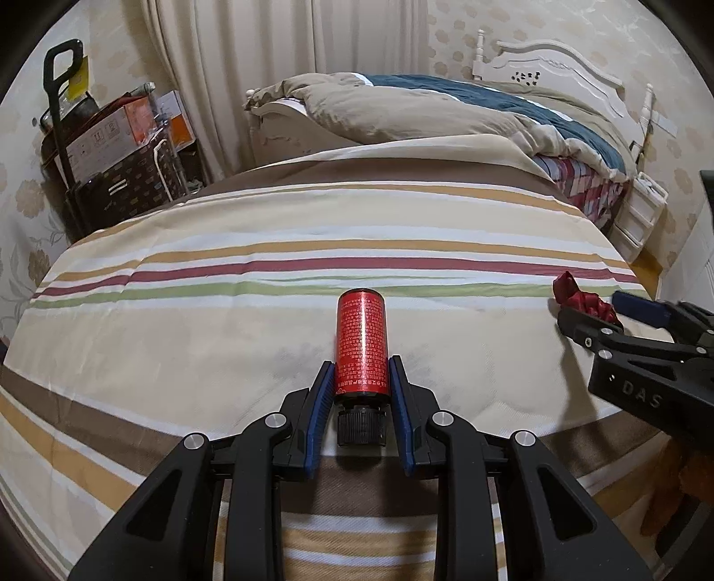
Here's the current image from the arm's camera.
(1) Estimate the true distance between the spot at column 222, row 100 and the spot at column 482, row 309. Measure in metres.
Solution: Looks like 1.870 metres.
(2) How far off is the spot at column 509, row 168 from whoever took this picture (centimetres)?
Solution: Close to 26.0 centimetres.
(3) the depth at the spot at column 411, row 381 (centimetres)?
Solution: 12.9 centimetres or so.
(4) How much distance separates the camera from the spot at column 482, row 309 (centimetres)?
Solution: Its depth is about 15.5 centimetres.
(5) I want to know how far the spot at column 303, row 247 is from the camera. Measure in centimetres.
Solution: I'd estimate 19.6 centimetres.
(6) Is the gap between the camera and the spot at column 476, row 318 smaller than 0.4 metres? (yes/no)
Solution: yes
